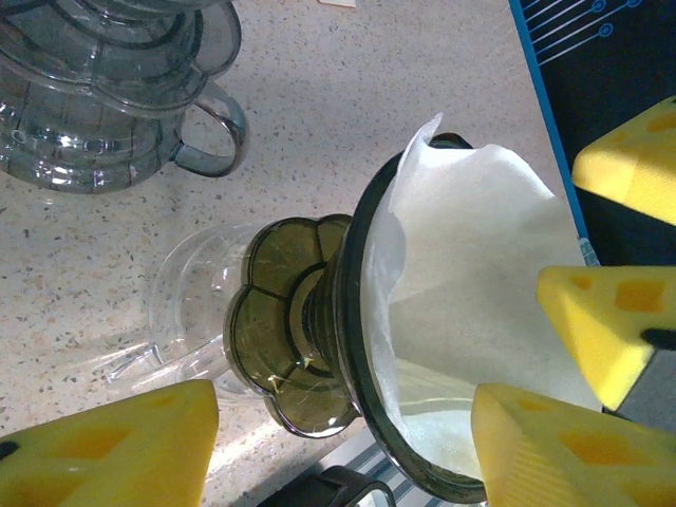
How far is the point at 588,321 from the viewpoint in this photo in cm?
10.8

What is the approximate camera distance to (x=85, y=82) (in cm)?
13.6

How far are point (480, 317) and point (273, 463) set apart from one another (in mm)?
175

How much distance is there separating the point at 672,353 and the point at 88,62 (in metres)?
0.187

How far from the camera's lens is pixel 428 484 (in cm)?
10.1

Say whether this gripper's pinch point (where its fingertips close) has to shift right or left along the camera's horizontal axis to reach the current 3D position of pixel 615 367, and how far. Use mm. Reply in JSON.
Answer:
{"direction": "right", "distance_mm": 69}

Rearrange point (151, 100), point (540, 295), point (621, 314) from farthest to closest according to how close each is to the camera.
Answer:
1. point (151, 100)
2. point (540, 295)
3. point (621, 314)

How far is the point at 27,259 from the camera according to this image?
19.8 cm

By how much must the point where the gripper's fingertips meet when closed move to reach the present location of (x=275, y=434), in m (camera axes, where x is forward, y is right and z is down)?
(0.168, -0.041, 0.082)

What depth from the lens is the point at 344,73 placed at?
0.361m

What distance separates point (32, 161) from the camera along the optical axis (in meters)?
0.181

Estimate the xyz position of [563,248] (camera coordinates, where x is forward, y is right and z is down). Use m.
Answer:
(0.149, 0.082, -0.002)

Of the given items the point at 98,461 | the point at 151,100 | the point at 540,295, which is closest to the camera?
the point at 98,461

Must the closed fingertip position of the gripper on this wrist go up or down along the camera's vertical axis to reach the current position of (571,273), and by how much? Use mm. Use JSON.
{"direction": "up", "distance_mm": 28}

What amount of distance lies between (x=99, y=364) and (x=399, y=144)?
0.303m

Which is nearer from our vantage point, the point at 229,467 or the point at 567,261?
the point at 567,261

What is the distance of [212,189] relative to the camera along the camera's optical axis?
10.43 inches

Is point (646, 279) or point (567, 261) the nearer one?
point (646, 279)

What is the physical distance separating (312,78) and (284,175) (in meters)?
0.094

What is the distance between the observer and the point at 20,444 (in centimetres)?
6.3

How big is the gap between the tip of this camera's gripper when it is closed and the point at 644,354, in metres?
0.071

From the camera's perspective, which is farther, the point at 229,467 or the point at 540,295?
the point at 229,467

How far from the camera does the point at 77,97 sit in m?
0.158

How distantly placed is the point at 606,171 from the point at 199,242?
21.3 cm

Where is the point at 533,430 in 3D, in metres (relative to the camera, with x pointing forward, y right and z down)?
(0.067, 0.032, 0.029)

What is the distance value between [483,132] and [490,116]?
0.035 m

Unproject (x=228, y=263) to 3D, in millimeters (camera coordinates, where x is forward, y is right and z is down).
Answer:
(263, -70, 7)
